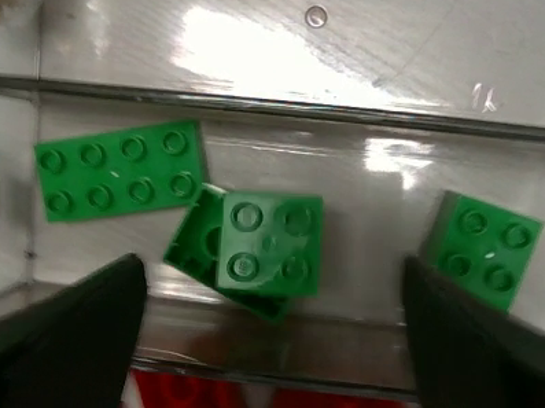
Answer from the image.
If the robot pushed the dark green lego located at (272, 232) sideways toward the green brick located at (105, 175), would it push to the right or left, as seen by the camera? left
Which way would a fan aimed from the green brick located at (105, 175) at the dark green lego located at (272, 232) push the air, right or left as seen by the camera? right
